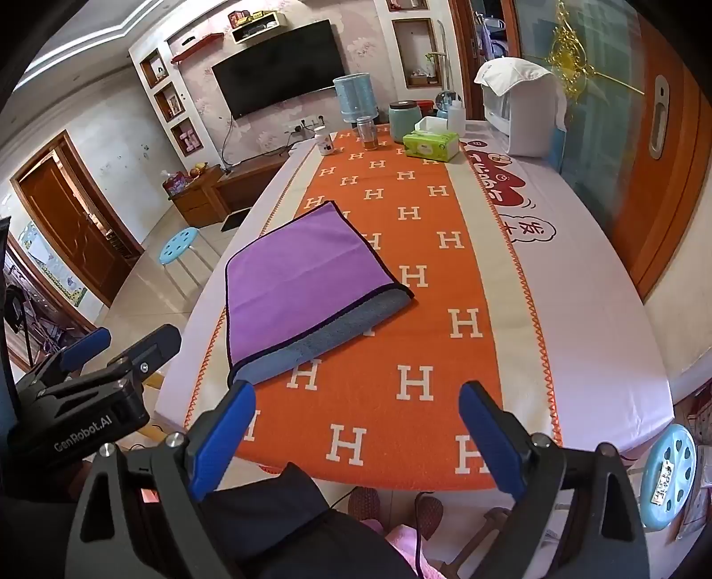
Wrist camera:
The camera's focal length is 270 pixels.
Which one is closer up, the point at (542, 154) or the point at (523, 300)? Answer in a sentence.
The nearer one is the point at (523, 300).
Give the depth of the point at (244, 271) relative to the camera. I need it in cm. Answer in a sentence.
It's 52.0 cm away.
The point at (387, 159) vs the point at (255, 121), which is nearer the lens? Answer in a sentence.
The point at (387, 159) is closer to the camera.
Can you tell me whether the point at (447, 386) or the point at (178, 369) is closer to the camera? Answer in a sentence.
The point at (447, 386) is closer.
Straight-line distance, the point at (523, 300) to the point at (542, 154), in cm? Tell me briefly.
Somewhere around 56.8 cm.
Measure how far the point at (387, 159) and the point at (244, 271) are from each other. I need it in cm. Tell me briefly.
approx 50.8 cm
